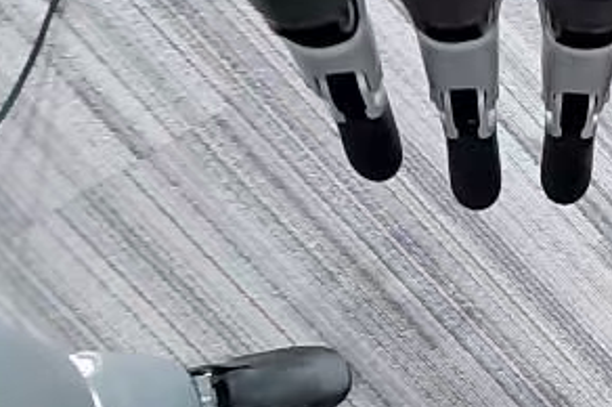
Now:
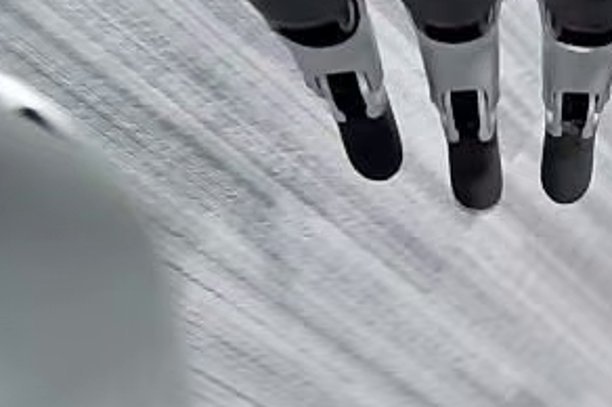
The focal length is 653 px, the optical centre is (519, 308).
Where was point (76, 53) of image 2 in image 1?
[305, 208]
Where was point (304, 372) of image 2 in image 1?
out of view
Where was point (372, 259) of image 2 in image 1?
out of view
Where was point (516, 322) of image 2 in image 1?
out of view
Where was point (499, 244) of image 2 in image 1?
out of view
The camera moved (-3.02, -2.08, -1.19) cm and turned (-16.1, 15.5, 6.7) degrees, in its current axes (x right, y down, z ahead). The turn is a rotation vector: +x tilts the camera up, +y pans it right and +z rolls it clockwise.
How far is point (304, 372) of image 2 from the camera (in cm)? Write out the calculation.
In image 1: out of view, so can't triangulate
Depth by eye: about 56.5 cm
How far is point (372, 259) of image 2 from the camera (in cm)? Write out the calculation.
In image 1: out of view, so can't triangulate
Depth by eye: about 59.5 cm
